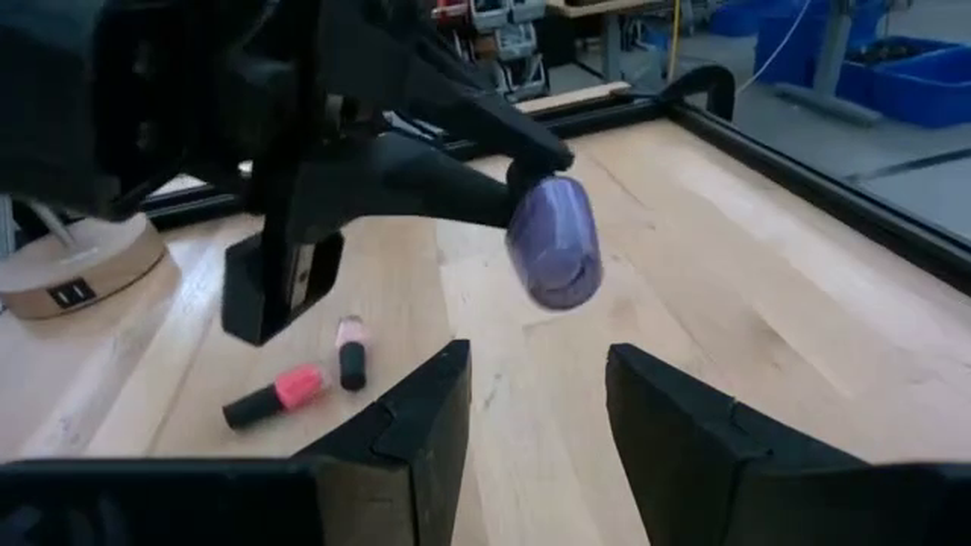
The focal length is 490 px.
**Question:** How much approach distance remains between the fingertips and the dark cap seen at column 349, row 352 (cm)? Just the number.
**Answer:** 18.1

**Question:** What lateral and vertical jog brings the TCP onto the line toward the black cap seen at column 270, row 398 (cm)? Just the number. Use signs: + is right and down.
**Answer:** (-14.2, +11.6)

**Question:** Should the end effector go left or right so it's aligned with the dark cap seen at column 349, row 352?
**Answer:** left

**Question:** Along the approach vector, what's the offset from the TCP to the black cap seen at column 270, row 398 (cm)? Just the number.
**Answer:** 15.3

